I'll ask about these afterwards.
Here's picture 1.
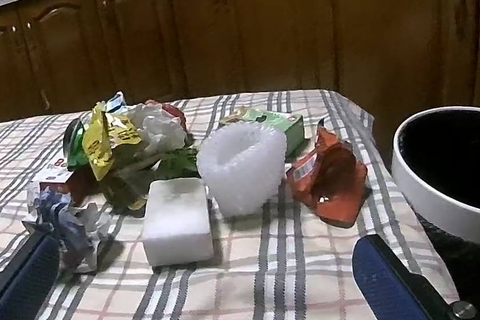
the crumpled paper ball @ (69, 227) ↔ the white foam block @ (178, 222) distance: 8.3 cm
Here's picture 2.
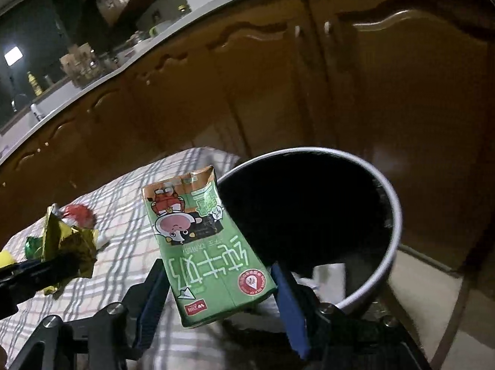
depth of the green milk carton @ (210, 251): 11.0 cm
